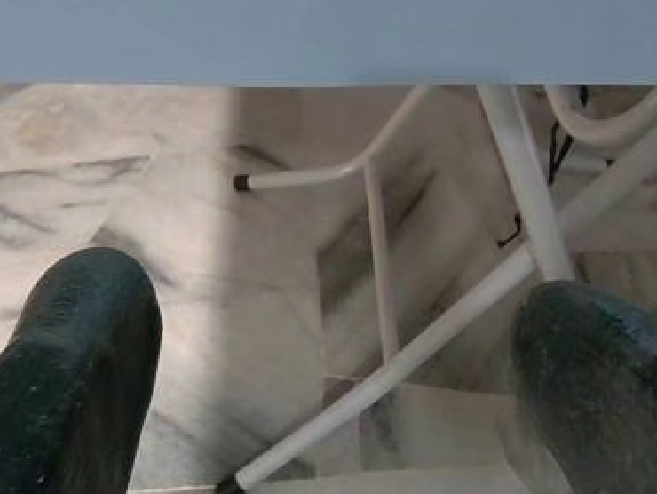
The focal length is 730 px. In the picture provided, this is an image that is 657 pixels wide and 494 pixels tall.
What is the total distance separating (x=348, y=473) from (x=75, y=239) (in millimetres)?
504

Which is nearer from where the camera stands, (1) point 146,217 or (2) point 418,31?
(2) point 418,31

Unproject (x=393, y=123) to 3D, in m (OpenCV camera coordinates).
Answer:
(0.080, -0.153, 0.911)

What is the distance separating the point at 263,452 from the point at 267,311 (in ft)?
0.620

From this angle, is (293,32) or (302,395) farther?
(302,395)

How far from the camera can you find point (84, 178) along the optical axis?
3.544 ft

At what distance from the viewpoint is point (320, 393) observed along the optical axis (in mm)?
883

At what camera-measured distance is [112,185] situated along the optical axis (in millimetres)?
1074

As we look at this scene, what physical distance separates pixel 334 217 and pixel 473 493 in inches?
16.60

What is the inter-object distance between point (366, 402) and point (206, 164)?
19.40 inches

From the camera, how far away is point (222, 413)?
2.837 feet

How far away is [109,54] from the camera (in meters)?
0.192

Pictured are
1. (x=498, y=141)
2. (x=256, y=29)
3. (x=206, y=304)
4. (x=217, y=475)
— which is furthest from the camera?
(x=206, y=304)

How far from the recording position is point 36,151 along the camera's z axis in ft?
3.651

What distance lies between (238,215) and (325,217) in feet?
0.413

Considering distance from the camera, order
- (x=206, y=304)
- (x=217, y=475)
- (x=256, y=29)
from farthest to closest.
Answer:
(x=206, y=304), (x=217, y=475), (x=256, y=29)

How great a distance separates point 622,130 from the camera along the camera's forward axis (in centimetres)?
54.0

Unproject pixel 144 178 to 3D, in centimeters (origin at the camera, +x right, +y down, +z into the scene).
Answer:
(-27.9, -10.3, 108.4)

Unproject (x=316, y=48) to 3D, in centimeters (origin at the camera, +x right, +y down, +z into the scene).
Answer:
(-0.3, -5.2, 19.3)

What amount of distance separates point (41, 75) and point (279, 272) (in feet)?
2.598

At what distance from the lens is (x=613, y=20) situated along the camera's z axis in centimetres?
19.1

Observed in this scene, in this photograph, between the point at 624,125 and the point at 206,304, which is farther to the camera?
the point at 206,304

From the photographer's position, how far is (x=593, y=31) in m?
0.193
